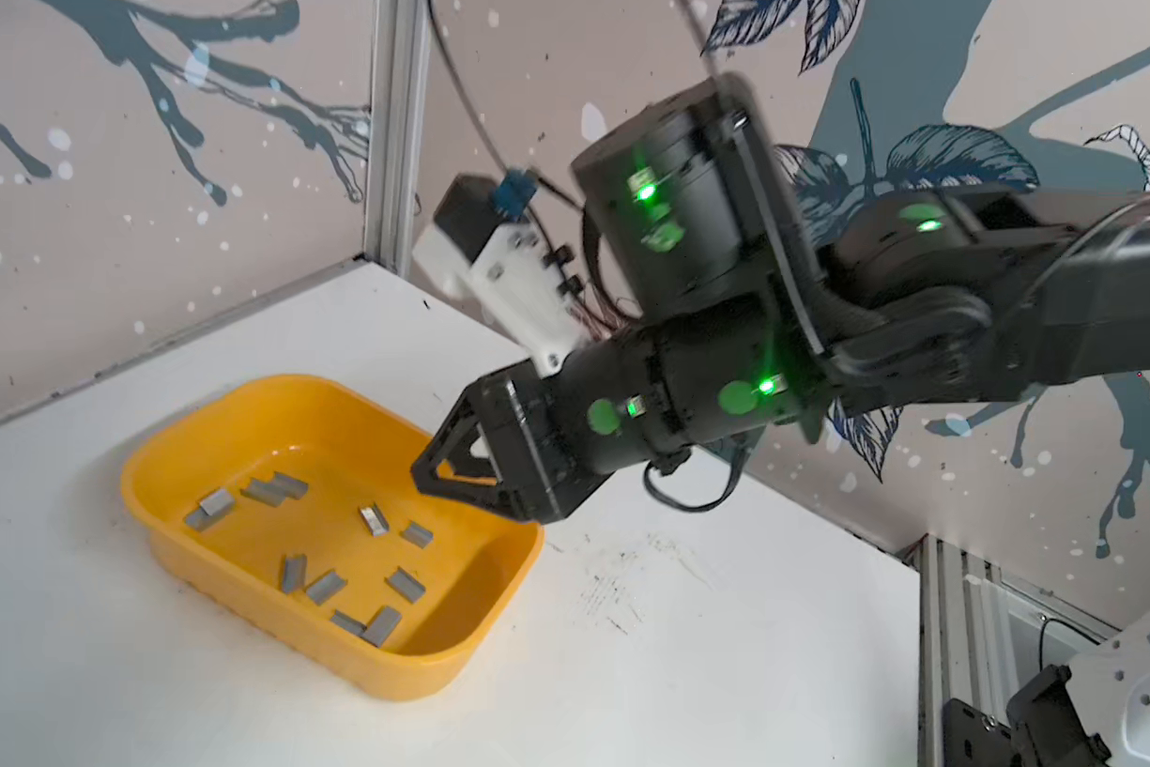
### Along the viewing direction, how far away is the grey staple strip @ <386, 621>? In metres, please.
0.432 m

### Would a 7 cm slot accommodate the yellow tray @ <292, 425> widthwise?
no

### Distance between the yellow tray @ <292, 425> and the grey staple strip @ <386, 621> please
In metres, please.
0.174 m

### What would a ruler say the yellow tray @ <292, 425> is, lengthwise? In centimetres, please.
24.5 cm

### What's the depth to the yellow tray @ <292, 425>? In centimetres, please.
49.8 cm

